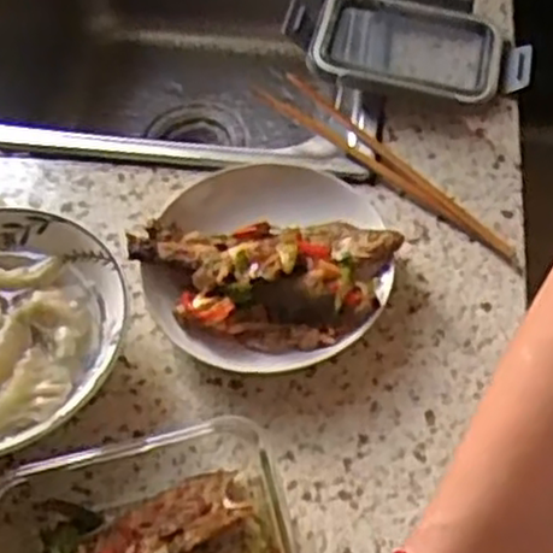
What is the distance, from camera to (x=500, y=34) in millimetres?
738

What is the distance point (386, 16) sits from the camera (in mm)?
750

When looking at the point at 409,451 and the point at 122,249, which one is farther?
the point at 122,249

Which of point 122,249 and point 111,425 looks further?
point 122,249

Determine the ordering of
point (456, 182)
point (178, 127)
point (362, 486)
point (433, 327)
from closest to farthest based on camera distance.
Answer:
1. point (362, 486)
2. point (433, 327)
3. point (456, 182)
4. point (178, 127)

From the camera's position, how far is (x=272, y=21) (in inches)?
40.26

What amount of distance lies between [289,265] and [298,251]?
0.072 feet

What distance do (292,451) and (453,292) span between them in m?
0.157

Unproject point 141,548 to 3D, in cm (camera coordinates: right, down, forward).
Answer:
(-7.2, 14.5, 49.6)

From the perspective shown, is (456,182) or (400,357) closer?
(400,357)

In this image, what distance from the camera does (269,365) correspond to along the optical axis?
55.7 cm

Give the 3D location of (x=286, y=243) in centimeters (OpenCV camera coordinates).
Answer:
(0.7, -2.2, 58.5)

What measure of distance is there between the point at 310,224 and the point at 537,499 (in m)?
0.314

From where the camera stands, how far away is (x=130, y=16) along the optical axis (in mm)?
1006

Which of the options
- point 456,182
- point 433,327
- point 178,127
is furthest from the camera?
point 178,127

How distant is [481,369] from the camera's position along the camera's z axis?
0.579m

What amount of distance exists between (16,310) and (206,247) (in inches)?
4.96

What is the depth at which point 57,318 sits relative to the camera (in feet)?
1.853

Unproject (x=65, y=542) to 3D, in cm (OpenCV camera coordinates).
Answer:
(-11.3, 14.3, 50.0)

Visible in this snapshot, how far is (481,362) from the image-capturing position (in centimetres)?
58.1

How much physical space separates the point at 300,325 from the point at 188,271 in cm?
8.5

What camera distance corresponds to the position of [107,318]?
0.558m

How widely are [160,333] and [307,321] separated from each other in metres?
0.098
